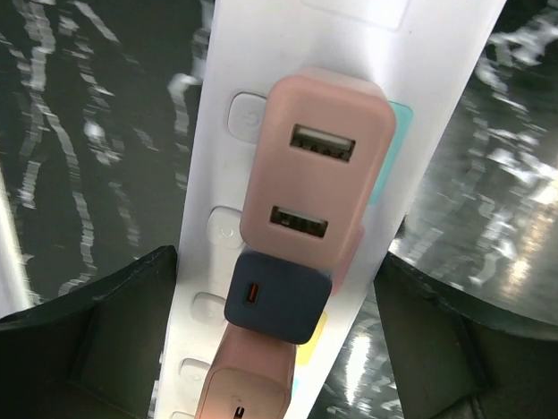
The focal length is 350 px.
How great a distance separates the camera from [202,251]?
0.132 m

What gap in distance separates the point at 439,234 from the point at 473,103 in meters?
0.057

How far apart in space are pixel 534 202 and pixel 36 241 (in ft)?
0.799

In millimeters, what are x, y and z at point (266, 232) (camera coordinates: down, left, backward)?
(6, 4, -97)

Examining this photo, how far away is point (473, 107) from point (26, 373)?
15.5 cm

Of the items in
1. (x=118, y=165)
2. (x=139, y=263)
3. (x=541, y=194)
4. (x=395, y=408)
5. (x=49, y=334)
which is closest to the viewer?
(x=49, y=334)

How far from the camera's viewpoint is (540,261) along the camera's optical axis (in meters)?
0.154

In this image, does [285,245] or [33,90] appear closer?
[285,245]

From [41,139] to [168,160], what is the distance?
0.062 metres

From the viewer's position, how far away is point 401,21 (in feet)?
0.297

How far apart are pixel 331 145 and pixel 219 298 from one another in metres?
0.081

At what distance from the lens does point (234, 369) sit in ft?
0.330

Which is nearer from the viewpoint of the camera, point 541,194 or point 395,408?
point 541,194

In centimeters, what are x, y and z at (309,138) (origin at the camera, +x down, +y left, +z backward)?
(-1.7, -0.8, -8.6)

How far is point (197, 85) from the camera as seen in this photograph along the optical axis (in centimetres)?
14.3

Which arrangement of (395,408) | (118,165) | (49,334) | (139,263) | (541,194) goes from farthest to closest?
(395,408) > (118,165) > (541,194) > (139,263) > (49,334)

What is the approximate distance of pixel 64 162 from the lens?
0.544ft

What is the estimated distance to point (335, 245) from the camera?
0.094 metres

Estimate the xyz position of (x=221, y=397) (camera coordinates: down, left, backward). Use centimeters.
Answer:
(5.7, 1.8, -10.5)

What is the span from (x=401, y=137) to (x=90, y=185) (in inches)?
5.68

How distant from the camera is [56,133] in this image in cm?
16.0

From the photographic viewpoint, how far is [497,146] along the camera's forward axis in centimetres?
13.7

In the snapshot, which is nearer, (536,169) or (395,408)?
(536,169)
